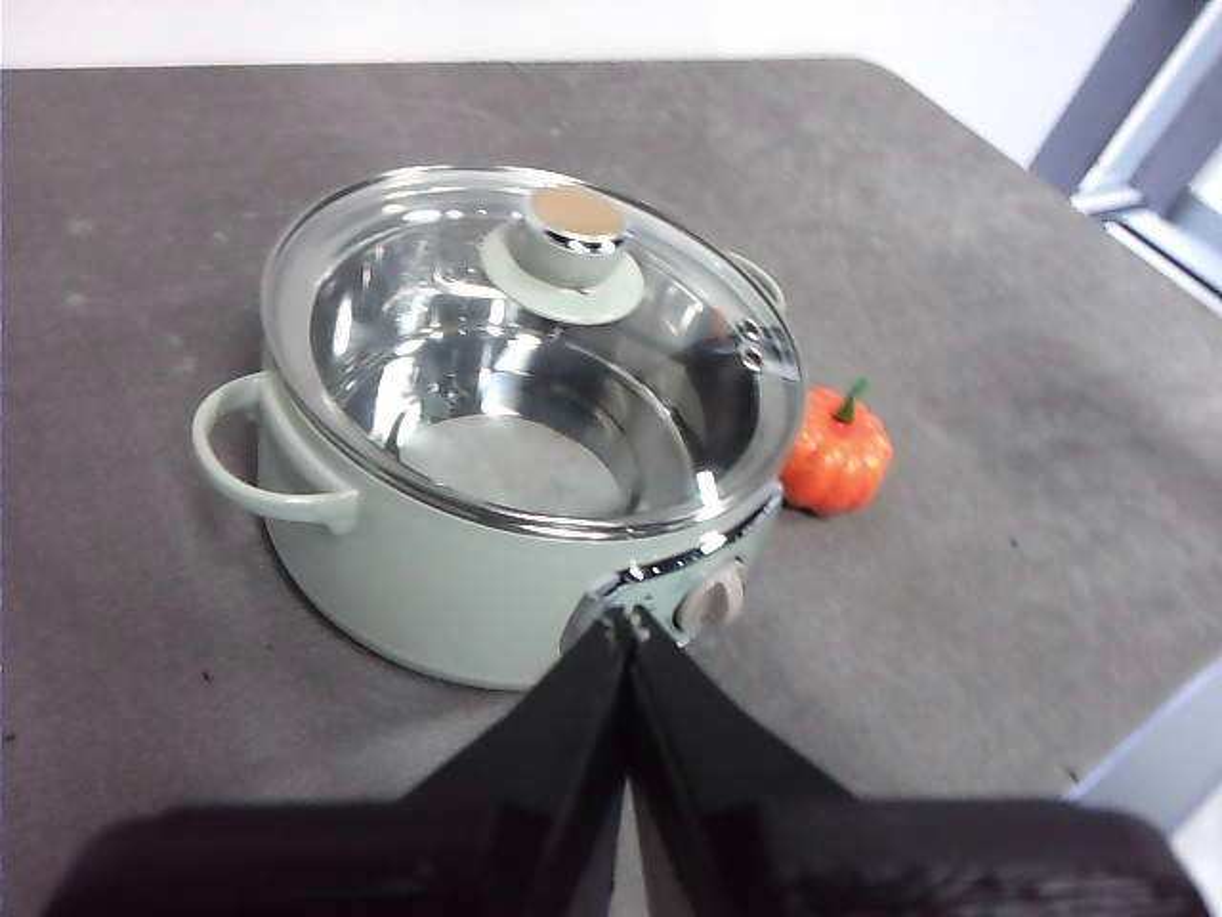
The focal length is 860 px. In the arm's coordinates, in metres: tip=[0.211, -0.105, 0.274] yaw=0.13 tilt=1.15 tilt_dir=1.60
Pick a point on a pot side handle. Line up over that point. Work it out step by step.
Pot side handle: at (333, 507)
Spot straight below the gripper: below the image
Offset right in the image ≈ -0.076 m
Offset up in the image ≈ 0.138 m
Image right, in the arm's axes = (cos(yaw), sin(yaw)) = (cos(0.13), sin(0.13)) = (0.992, 0.130)
Image up, in the arm's axes = (-sin(yaw), cos(yaw)) = (-0.130, 0.992)
Move = offset right · image right + offset up · image up = -0.076 · (0.992, 0.130) + 0.138 · (-0.130, 0.992) = (-0.093, 0.127) m
Target = tip + move = (0.211, -0.105) + (-0.093, 0.127) = (0.118, 0.022) m
Distance to move = √((-0.093)² + 0.127²) = 0.157 m
Already lined up (within 0.02 m)? 0.157 ≥ 0.02, so no
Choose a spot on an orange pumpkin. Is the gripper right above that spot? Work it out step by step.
Orange pumpkin: at (837, 463)
Spot straight below the gripper: below the image
Offset right in the image ≈ 0.178 m
Offset up in the image ≈ 0.284 m
Image right, in the arm's axes = (cos(yaw), sin(yaw)) = (cos(0.13), sin(0.13)) = (0.992, 0.130)
Image up, in the arm's axes = (-sin(yaw), cos(yaw)) = (-0.130, 0.992)
Move = offset right · image right + offset up · image up = 0.178 · (0.992, 0.130) + 0.284 · (-0.130, 0.992) = (0.140, 0.305) m
Target = tip + move = (0.211, -0.105) + (0.140, 0.305) = (0.351, 0.200) m
Distance to move = √(0.140² + 0.305²) = 0.336 m
Lined up (within 0.02 m)? 0.336 ≥ 0.02, so no
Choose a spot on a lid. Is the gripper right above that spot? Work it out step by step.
Lid: at (516, 342)
Spot straight below the gripper: below the image
Offset right in the image ≈ -0.017 m
Offset up in the image ≈ 0.319 m
Image right, in the arm's axes = (cos(yaw), sin(yaw)) = (cos(0.13), sin(0.13)) = (0.992, 0.130)
Image up, in the arm's axes = (-sin(yaw), cos(yaw)) = (-0.130, 0.992)
Move = offset right · image right + offset up · image up = -0.017 · (0.992, 0.130) + 0.319 · (-0.130, 0.992) = (-0.058, 0.314) m
Target = tip + move = (0.211, -0.105) + (-0.058, 0.314) = (0.153, 0.209) m
Distance to move = √((-0.058)² + 0.314²) = 0.319 m
Lined up (within 0.02 m)? 0.319 ≥ 0.02, so no
